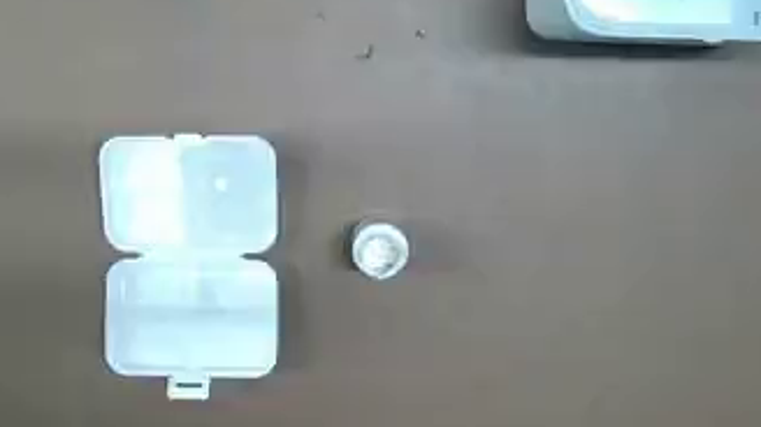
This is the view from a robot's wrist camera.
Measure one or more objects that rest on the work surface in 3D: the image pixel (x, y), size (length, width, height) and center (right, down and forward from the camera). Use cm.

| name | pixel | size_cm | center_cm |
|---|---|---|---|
| small white plastic case | [191, 307] | [16.3, 10.9, 2.5] | [-11.9, 3.1, 56.5] |

